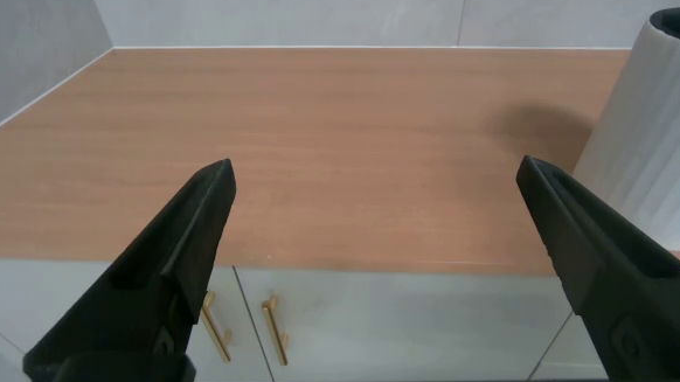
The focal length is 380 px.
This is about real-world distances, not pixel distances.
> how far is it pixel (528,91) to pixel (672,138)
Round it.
35 cm
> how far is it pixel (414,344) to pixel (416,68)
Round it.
49 cm
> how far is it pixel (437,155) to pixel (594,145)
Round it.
18 cm
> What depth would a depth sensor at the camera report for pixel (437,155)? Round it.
50 cm
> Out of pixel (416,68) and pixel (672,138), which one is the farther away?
pixel (416,68)
